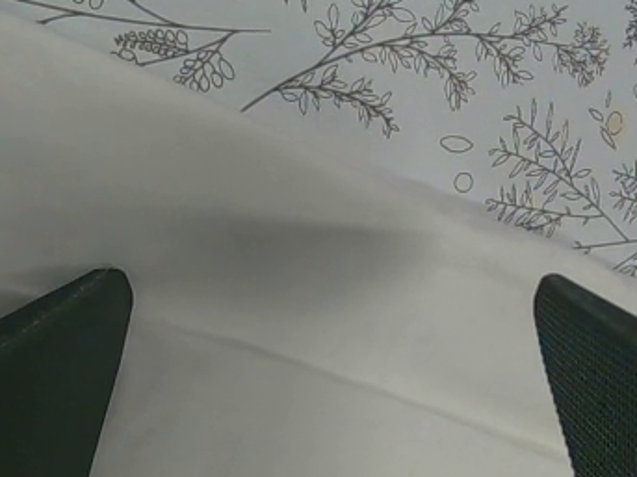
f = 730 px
Say how far the tool tip is from the white cloth seen at [331, 463]. Reply in plain English.
Answer:
Something like 6.4 cm.
